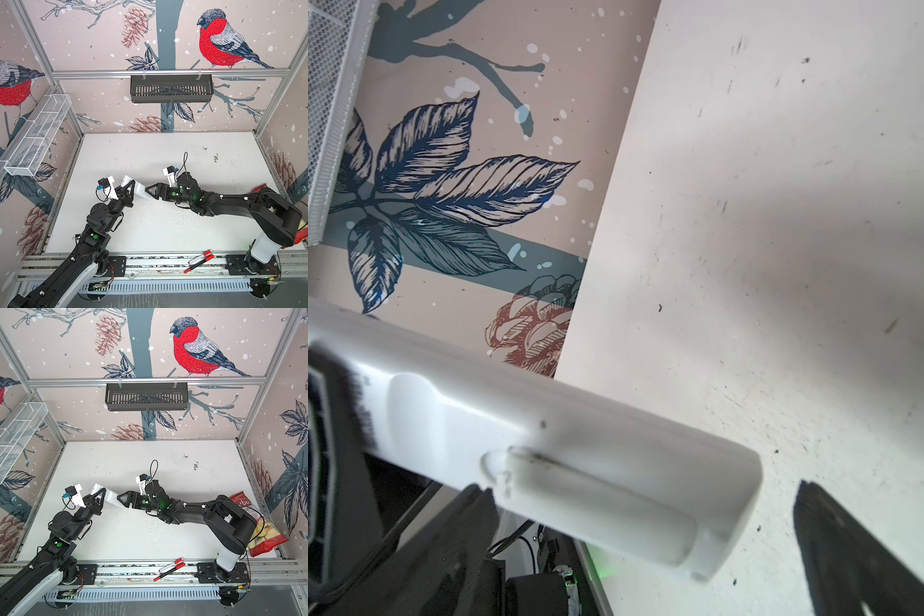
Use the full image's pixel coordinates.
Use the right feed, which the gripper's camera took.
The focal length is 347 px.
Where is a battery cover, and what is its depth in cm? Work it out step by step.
Pixel: (605, 495)
Opposite edges: (480, 466), (691, 549)
Apparent span = sqrt((691 - 480)^2 + (549 - 466)^2) = 227 px
Real span: about 6.9 cm
Depth = focal length * real span / apparent span = 347 * 6.9 / 227 = 10.5 cm
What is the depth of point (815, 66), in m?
0.24
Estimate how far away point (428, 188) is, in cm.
48.9
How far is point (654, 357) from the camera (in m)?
0.33
